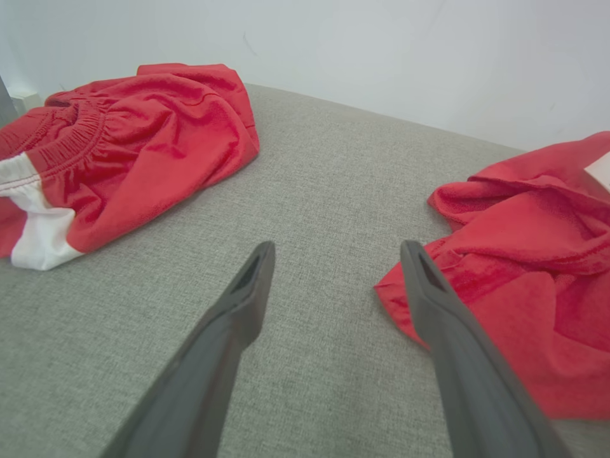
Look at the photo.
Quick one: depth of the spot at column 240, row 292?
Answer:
About 8.6 centimetres.
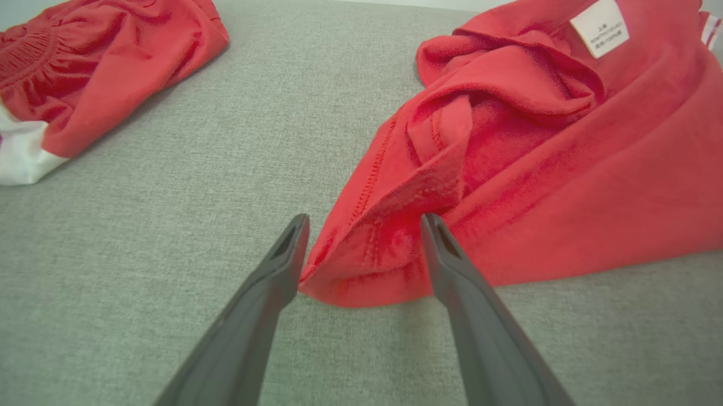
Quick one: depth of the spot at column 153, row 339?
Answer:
About 11.2 centimetres.
